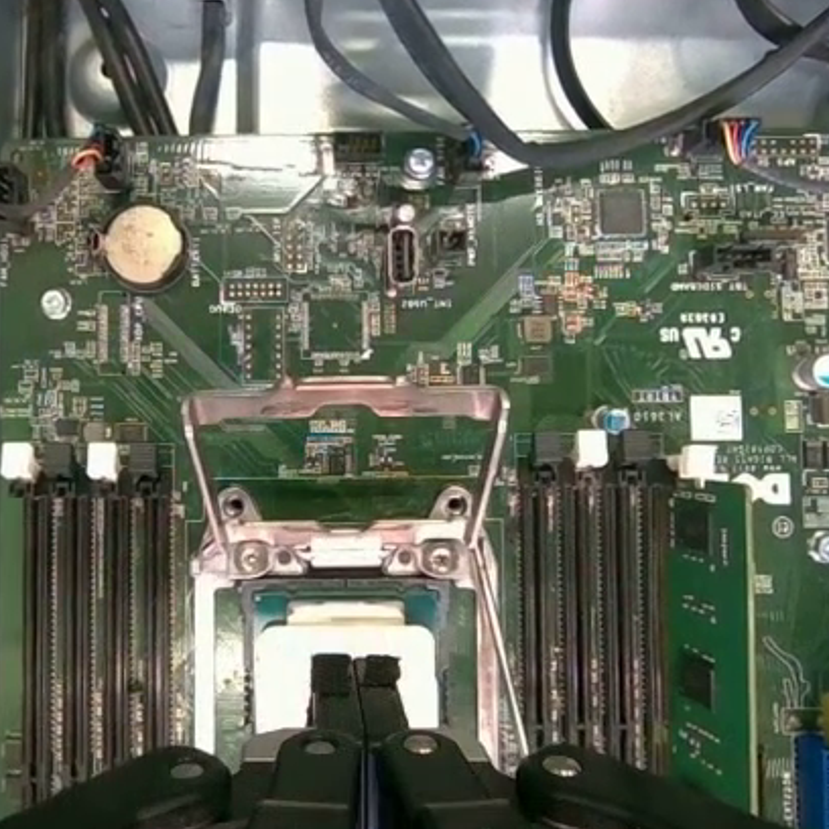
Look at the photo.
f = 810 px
Pretend the robot grabs the coin battery and brings it to the cpu cover at pixel 346,413. Does the gripper carry it left or right in the frame?
1. left
2. right
2.
Direction in the image for moving the coin battery to the cpu cover at pixel 346,413? Pick up or down.
1. down
2. up
1.
Looking at the gripper camera image, is the coin battery narrower than 4 cm?
1. No
2. Yes
2.
